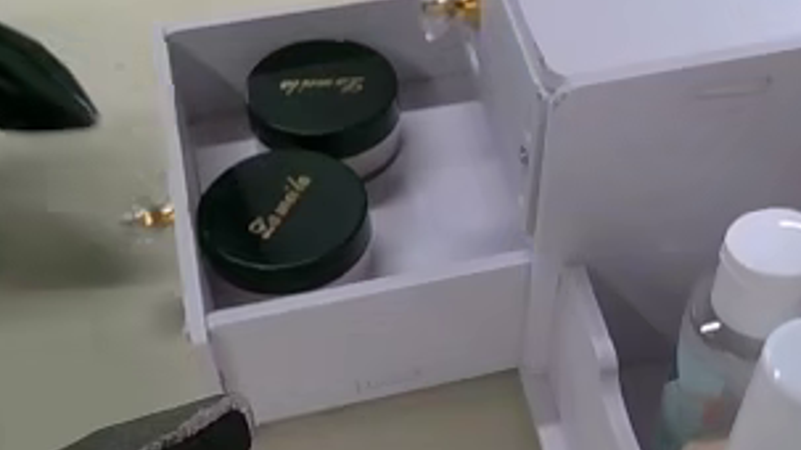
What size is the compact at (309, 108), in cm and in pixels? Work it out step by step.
Physical span ≈ 5.0 cm
Endpoints: (249, 108), (397, 108)
Span in the image = 397 − 249 = 148 px
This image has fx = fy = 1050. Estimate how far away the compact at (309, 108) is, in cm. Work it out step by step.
Depth = focal length × physical span / span in the image = 1050 × 5.0 / 148 = 35.5 cm
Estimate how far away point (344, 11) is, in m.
0.37
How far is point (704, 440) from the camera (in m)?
0.24
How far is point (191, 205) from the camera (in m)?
0.32
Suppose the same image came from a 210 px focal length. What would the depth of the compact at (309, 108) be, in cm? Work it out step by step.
Depth = focal length × physical span / span in the image = 210 × 5.0 / 148 = 7.1 cm
